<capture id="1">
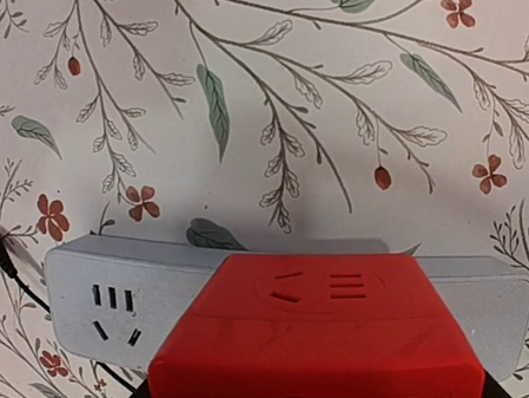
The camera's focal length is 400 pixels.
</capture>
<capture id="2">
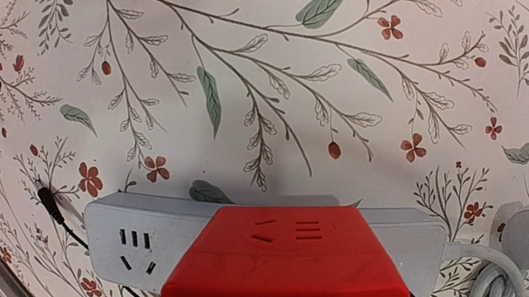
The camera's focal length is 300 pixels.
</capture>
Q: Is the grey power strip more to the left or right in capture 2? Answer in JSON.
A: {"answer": "left"}
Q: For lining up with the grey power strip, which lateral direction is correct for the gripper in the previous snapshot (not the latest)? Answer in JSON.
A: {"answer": "left"}
